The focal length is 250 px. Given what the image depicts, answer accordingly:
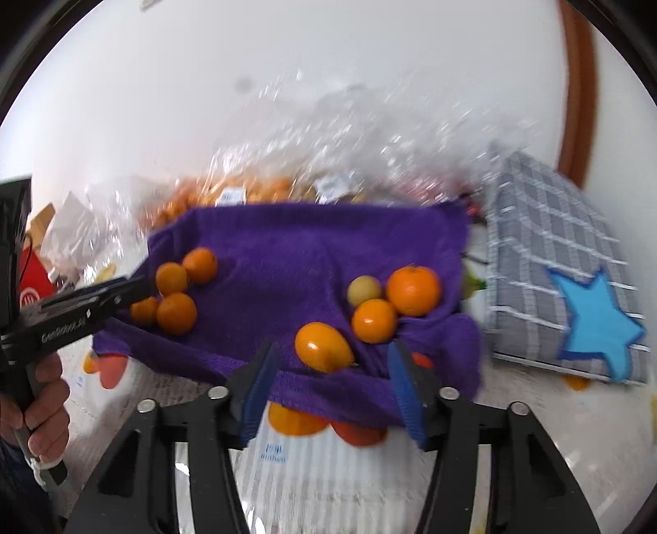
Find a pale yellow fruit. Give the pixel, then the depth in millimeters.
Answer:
(364, 290), 198 millimeters

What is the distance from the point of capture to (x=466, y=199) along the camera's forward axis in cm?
27.5

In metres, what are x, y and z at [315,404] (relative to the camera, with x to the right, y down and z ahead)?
(-0.011, 0.075, 0.138)

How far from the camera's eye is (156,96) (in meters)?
0.310

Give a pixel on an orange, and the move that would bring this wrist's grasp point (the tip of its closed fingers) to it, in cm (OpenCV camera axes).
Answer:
[325, 347], offset (-0.7, 0.8, 3.1)

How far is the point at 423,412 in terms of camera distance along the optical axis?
69mm

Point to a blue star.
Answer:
(575, 288)

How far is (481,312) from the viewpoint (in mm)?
201

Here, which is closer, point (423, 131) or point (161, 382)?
point (161, 382)

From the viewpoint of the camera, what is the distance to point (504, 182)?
23.8cm

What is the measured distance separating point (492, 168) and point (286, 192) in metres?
0.272

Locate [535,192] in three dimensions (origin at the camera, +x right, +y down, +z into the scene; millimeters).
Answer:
(265, -114, 238)

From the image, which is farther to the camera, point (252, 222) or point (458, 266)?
point (252, 222)

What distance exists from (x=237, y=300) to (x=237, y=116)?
301mm

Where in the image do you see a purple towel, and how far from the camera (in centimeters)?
(308,247), 27.4 centimeters

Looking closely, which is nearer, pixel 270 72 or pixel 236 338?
pixel 236 338

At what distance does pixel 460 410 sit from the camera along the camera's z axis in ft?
0.215

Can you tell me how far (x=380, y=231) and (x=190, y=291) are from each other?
0.217 m

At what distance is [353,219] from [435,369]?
0.607 feet

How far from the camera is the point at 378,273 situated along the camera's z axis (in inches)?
9.38

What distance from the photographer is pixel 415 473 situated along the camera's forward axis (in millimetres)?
117
